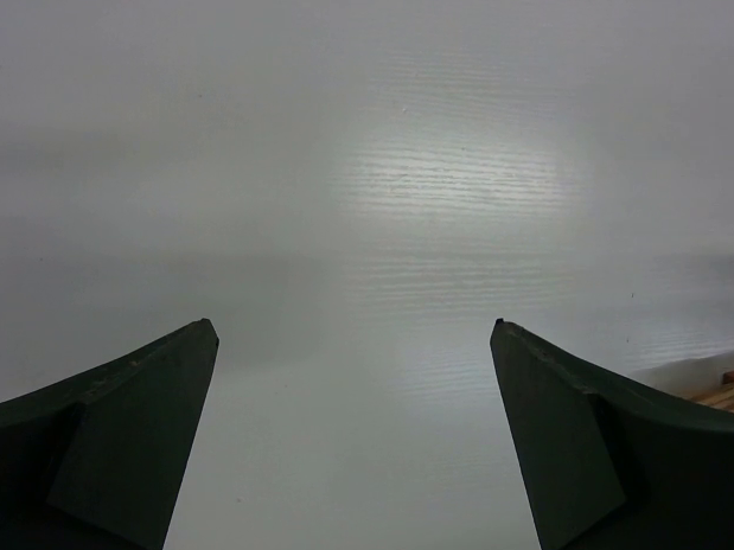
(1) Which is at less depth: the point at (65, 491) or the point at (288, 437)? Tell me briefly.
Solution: the point at (65, 491)
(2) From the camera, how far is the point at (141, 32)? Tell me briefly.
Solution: I'd estimate 24.6 cm.
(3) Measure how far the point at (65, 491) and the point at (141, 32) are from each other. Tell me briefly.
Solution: About 24.5 cm apart.
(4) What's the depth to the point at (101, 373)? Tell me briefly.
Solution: Around 10.0 cm.
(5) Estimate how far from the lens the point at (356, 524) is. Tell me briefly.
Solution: 32.9 cm.
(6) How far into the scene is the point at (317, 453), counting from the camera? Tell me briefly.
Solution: Estimated at 31.2 cm.
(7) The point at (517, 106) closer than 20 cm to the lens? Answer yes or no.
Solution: No.
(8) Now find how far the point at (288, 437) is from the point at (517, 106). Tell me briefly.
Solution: That's roughly 26.1 cm.
